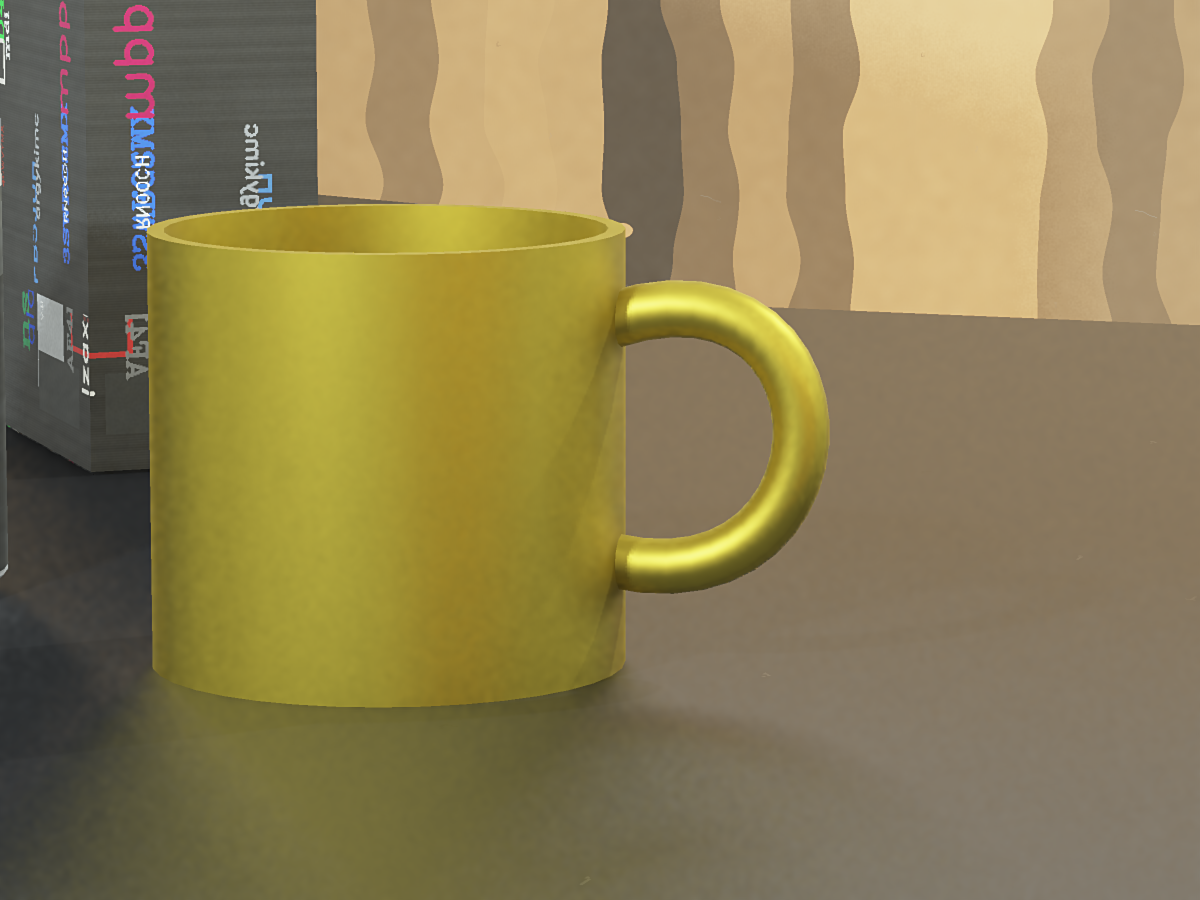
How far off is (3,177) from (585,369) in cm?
33.6

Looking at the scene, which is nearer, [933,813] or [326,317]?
[933,813]

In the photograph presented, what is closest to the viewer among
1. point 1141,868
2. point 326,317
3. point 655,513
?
point 1141,868

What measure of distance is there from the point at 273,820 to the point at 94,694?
105 millimetres

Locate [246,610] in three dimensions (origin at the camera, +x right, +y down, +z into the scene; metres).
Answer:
(-0.060, 0.027, 0.875)

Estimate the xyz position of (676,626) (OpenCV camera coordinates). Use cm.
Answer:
(1.4, 3.3, 94.5)

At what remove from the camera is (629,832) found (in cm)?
77.6

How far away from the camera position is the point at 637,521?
1062 millimetres

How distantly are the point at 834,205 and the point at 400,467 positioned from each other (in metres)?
0.913

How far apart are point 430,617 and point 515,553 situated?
0.061ft

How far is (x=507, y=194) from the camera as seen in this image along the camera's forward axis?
1805 mm

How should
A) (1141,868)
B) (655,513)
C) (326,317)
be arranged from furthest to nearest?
(655,513)
(326,317)
(1141,868)

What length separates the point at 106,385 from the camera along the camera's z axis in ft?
3.681

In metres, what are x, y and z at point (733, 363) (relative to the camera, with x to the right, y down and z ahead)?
(0.034, -0.022, 1.307)

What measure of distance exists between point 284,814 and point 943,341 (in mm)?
585

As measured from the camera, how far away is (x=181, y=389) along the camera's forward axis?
88.0 cm

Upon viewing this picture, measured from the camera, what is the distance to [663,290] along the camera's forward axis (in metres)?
0.890

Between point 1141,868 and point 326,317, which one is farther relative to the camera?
point 326,317

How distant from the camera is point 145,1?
111.3 cm

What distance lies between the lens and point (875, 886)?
0.741 metres

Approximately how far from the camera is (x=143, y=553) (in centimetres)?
102.4

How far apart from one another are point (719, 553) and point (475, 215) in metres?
0.086

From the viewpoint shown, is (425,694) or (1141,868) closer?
(1141,868)
